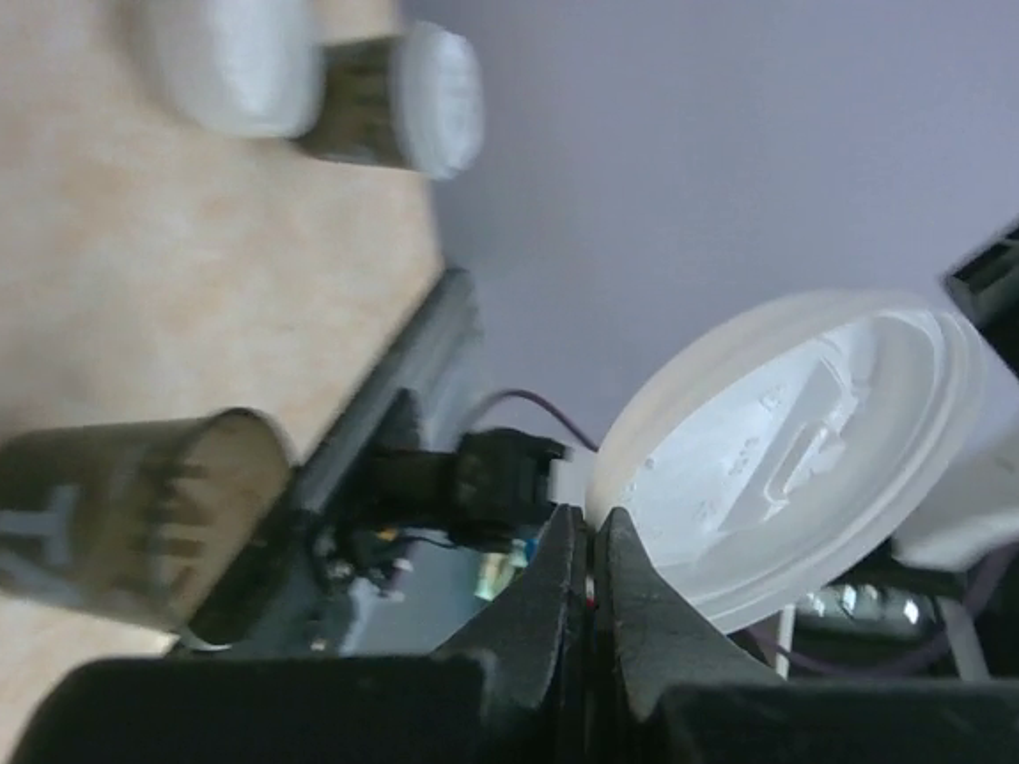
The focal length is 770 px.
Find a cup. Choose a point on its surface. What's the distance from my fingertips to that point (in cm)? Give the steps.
Where the fingertips would meet: pixel (592, 525), depth ~ 14.9 cm
Cup: pixel (112, 513), depth ~ 24.8 cm
Ahead = object depth - fingertip depth = 24.8 - 14.9 = 9.9 cm
Right of the fingertips ~ -15.6 cm
Down from the fingertips ~ 0.9 cm
Distance = sqrt(ahead**2 + right**2 + down**2) = sqrt(9.9**2 + (-15.6)**2 + 0.9**2) = 18.5 cm
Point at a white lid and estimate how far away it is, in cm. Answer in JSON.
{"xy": [785, 442], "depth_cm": 17.7}
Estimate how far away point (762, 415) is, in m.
0.170
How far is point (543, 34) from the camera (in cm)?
69.6
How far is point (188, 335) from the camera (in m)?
0.393
